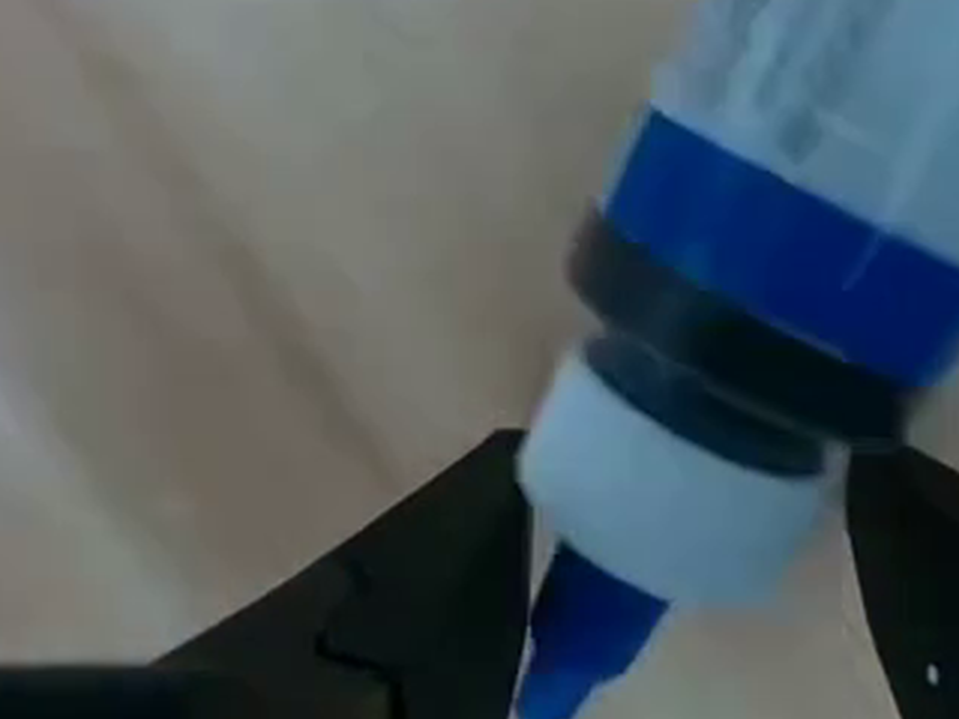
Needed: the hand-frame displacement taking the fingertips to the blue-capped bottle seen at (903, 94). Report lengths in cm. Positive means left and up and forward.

[-1.2, 4.5, -2.3]

